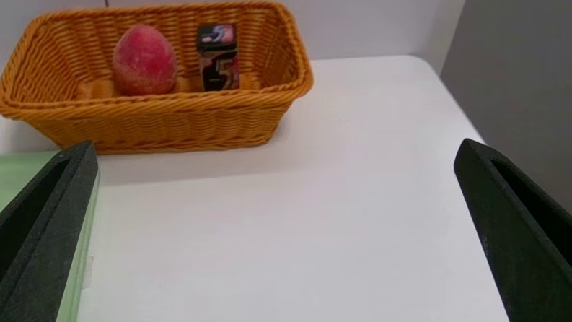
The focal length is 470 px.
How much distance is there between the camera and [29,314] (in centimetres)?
7.5

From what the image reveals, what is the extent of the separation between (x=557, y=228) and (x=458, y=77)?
67.9 centimetres

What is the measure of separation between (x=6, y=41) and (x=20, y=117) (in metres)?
0.216

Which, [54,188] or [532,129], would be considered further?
[532,129]

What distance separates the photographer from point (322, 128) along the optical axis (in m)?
0.513

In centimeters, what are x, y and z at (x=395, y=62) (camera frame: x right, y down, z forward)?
(13.8, -12.6, 62.2)

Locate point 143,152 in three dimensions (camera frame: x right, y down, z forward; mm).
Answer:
(-146, -8, 465)

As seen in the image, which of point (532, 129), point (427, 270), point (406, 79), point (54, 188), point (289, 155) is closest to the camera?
point (54, 188)

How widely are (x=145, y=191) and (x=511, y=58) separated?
56.6 centimetres

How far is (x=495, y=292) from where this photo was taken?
380 mm

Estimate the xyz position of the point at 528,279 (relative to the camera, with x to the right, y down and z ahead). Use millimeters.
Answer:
(44, 22, 90)

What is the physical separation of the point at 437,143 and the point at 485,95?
0.302m

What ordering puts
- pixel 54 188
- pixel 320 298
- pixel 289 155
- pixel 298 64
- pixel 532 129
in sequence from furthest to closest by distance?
pixel 532 129
pixel 289 155
pixel 298 64
pixel 320 298
pixel 54 188

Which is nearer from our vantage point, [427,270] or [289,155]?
[427,270]

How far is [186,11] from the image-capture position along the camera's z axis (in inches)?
21.02

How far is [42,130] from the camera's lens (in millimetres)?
414

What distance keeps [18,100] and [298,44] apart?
0.271m

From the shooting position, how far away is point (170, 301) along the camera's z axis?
0.350 metres

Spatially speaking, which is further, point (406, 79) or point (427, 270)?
point (406, 79)

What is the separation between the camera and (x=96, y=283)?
35.6cm

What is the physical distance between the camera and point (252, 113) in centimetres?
43.4

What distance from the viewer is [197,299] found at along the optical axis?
353mm

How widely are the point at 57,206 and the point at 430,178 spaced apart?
0.421 meters
